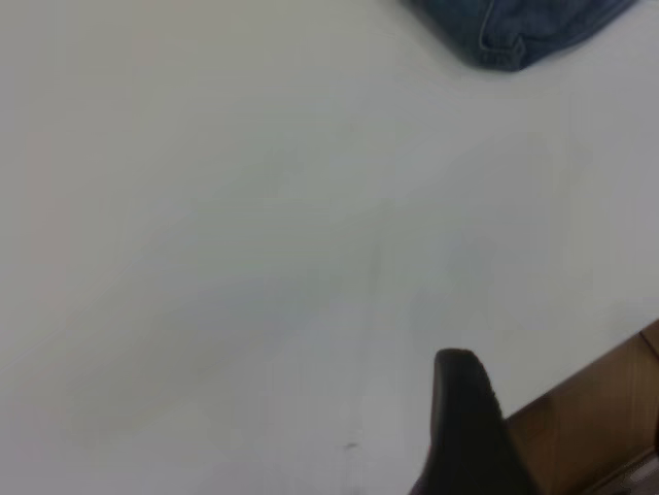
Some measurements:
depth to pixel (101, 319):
432 mm
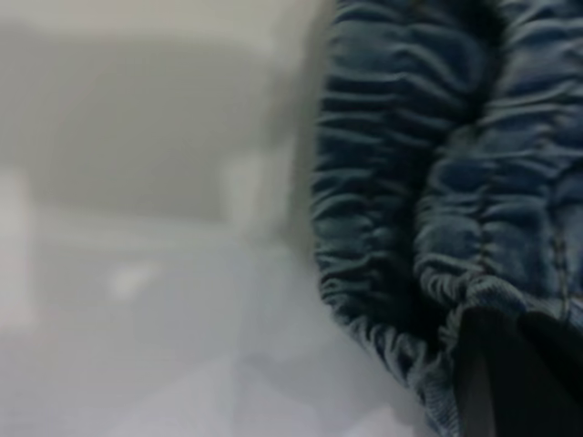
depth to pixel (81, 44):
132 mm
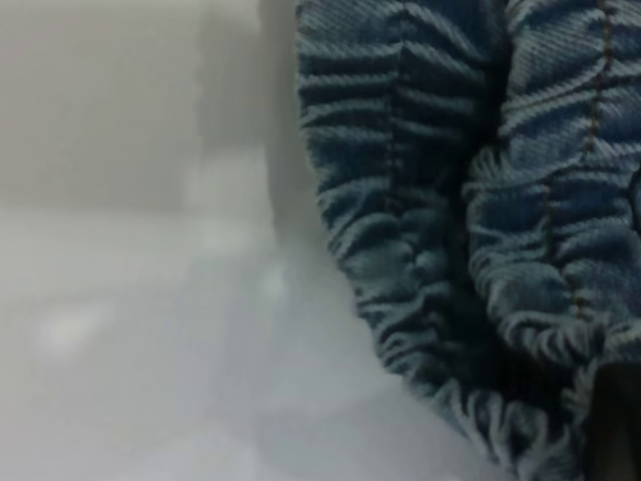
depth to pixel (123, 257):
149 mm
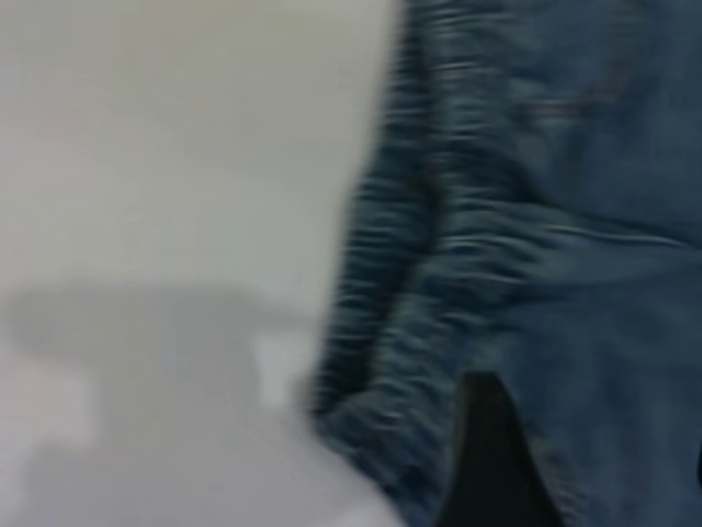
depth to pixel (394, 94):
319 mm
